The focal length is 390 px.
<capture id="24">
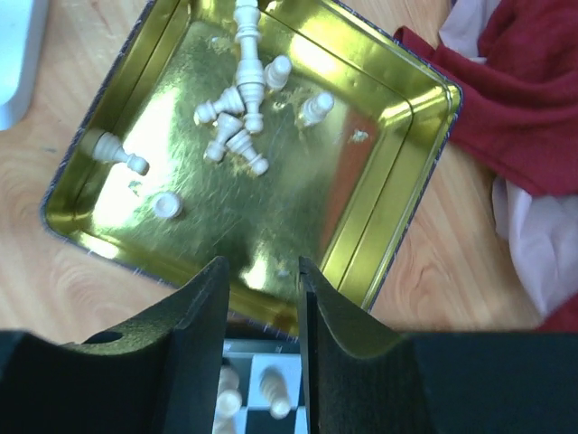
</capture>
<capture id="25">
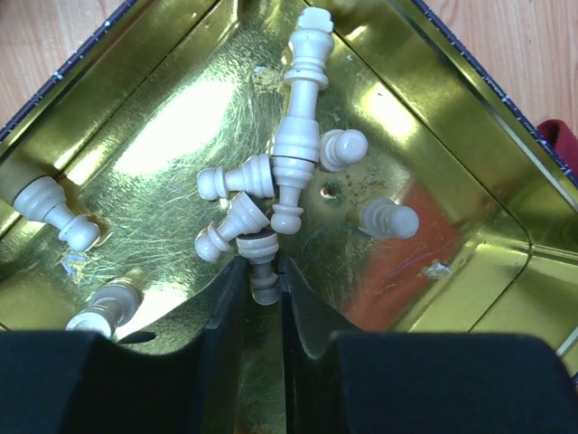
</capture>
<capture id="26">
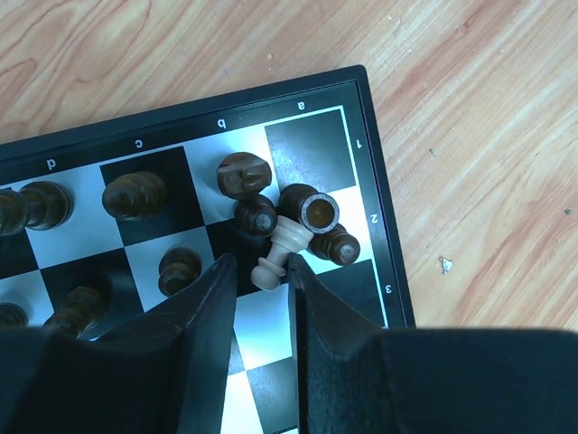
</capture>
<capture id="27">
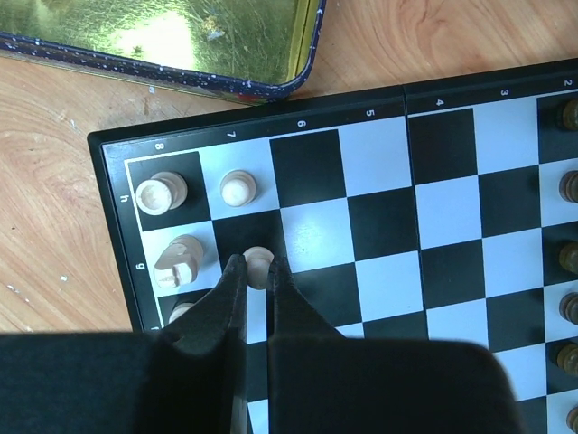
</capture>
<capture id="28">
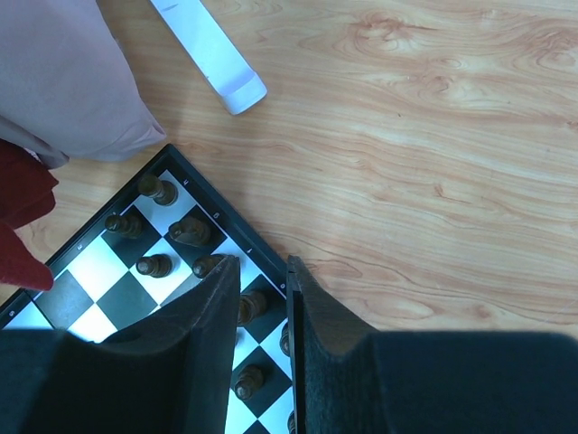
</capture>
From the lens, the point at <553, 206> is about 25.9cm away.
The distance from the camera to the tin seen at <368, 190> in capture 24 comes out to 26.2cm.
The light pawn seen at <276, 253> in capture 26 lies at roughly 14.6cm from the camera.
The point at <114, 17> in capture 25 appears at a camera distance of 9.3cm.
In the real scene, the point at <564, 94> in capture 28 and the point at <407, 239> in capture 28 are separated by 14.7cm, point to point.
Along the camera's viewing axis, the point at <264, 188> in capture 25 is 13.9cm out.
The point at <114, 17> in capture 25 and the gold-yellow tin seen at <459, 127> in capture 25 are 11.4cm apart.
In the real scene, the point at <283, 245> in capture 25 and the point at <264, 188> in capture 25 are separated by 2.9cm, point to point.
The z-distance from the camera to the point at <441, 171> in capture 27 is 18.6cm.
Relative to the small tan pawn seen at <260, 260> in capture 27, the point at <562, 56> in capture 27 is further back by 6.5cm.
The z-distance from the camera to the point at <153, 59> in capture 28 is 29.4cm.
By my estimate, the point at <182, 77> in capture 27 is 13.4cm from the camera.
